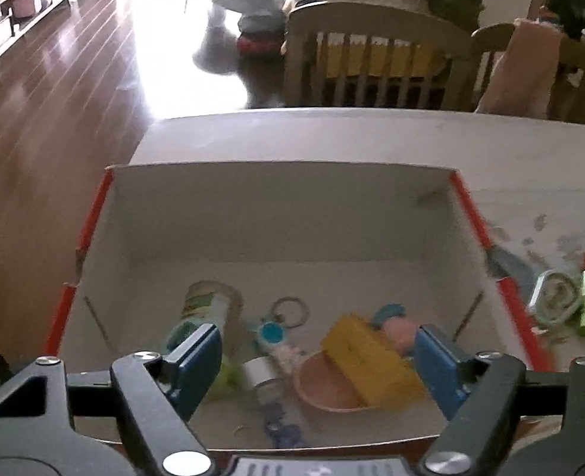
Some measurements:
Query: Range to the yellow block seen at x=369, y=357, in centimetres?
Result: Around 28.6 centimetres
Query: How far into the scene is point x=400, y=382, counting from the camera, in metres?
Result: Around 0.273 metres
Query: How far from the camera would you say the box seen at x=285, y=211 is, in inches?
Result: Around 14.5 inches
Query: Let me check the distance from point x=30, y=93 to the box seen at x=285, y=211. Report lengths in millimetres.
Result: Around 2596 millimetres
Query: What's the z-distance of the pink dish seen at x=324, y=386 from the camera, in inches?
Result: Around 12.0 inches
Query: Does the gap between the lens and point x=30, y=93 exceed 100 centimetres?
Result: Yes
